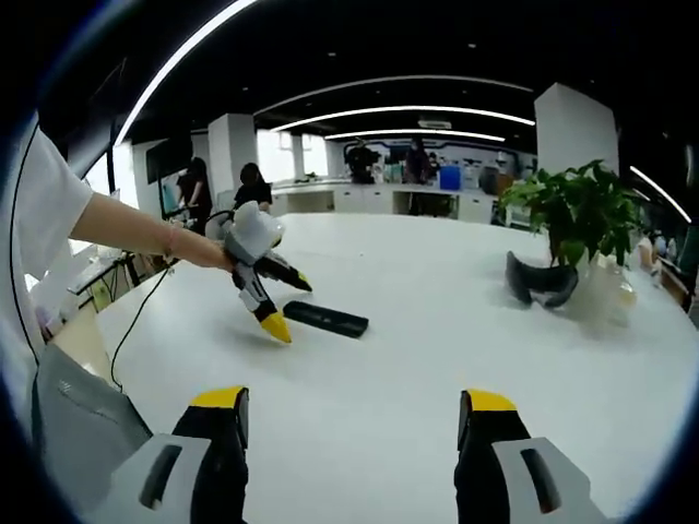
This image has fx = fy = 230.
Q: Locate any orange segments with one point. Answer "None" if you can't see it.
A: None
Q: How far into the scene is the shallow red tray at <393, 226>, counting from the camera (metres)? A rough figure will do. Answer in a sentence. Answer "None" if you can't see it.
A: None
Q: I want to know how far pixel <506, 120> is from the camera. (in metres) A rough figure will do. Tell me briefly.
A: Looks like 2.9 meters.
